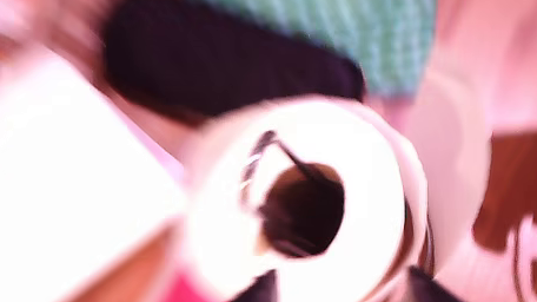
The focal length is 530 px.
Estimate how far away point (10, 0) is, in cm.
47.7
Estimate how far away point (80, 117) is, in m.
0.398
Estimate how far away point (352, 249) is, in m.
0.232
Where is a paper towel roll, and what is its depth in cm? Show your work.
Location: (225, 250)
Endpoints: (190, 200), (402, 224)
Size in pixels = sqrt((402 - 190)^2 + (224 - 200)^2) = 213 px
Actual size: about 10.0 cm
Depth = focal length * actual size / size in pixels = 530 * 10.0 / 213 = 24.9 cm
